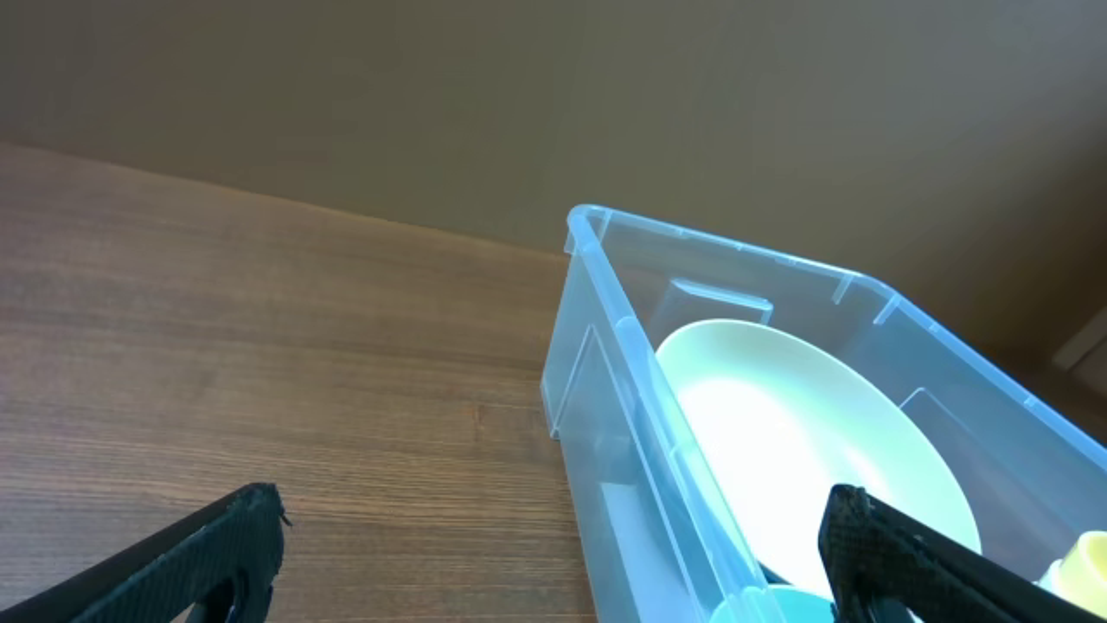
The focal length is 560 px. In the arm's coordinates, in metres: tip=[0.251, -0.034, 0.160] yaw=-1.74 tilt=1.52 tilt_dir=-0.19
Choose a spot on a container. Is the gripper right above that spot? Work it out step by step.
Container: pixel (663, 276)
Where the gripper would land: below the picture
Offset right in the picture ~ 0.108 m
Offset up in the picture ~ 0.308 m
Picture right, in the arm's axes = (cos(yaw), sin(yaw)) = (cos(-1.74), sin(-1.74)) = (-0.168, -0.986)
Picture up, in the arm's axes = (-sin(yaw), cos(yaw)) = (0.986, -0.168)
Move = offset right * picture right + offset up * picture up = 0.108 * (-0.168, -0.986) + 0.308 * (0.986, -0.168) = (0.286, -0.158) m
Goal = tip + move = (0.251, -0.034) + (0.286, -0.158) = (0.537, -0.192) m
Distance to move = sqrt(0.286**2 + (-0.158)**2) = 0.327 m
Lined up (within 0.02 m)? 0.327 >= 0.02, so no
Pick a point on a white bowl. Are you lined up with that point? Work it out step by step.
White bowl: pixel (801, 431)
Where the gripper would land: below the picture
Offset right in the picture ~ 0.215 m
Offset up in the picture ~ 0.226 m
Picture right, in the arm's axes = (cos(yaw), sin(yaw)) = (cos(-1.74), sin(-1.74)) = (-0.168, -0.986)
Picture up, in the arm's axes = (-sin(yaw), cos(yaw)) = (0.986, -0.168)
Move = offset right * picture right + offset up * picture up = 0.215 * (-0.168, -0.986) + 0.226 * (0.986, -0.168) = (0.187, -0.250) m
Goal = tip + move = (0.251, -0.034) + (0.187, -0.250) = (0.438, -0.284) m
Distance to move = sqrt(0.187**2 + (-0.250)**2) = 0.312 m
Lined up (within 0.02 m)? 0.312 >= 0.02, so no
